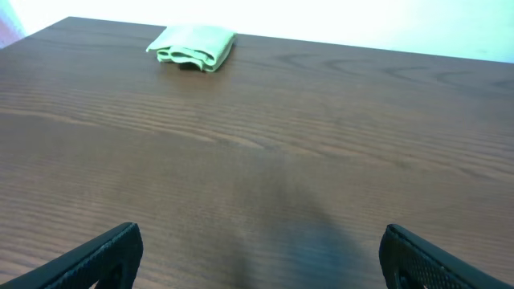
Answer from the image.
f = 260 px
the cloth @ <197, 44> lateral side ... Left.
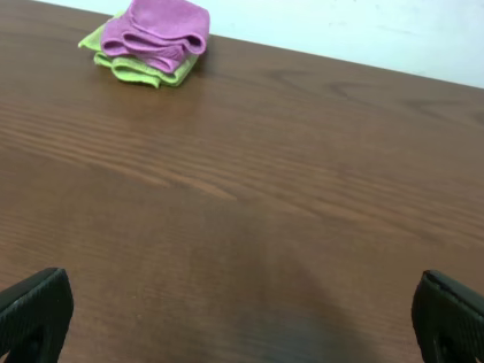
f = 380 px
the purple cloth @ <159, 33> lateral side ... Left.
